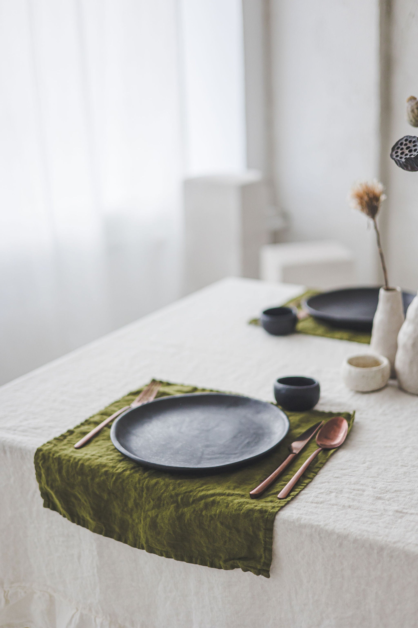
Straight-line distance, the textured white vase at (387, 324) to the copper fork at (135, 404): 0.44 m.
A straight line from the copper knife at (294, 453) to the black ceramic plate at (199, 431) would be 0.16 m long.
The copper spoon at (323, 442) and the green linen placemat at (172, 498) are 0.24 m apart.
